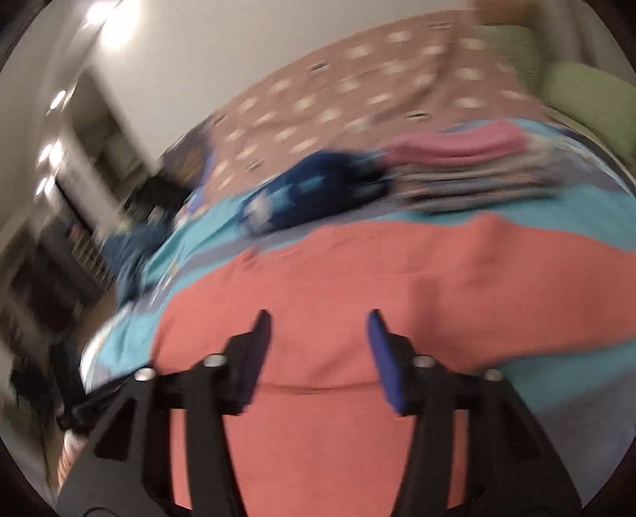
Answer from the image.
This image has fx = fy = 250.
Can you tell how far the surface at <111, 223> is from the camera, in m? approximately 2.304 metres
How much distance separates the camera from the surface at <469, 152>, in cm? approximately 23.0 centimetres
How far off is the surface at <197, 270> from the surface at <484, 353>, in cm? approximately 49.8 centimetres
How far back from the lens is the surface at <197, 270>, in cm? approximately 46.5 centimetres
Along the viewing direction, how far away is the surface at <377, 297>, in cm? approximately 20.9 centimetres
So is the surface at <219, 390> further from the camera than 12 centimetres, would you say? no
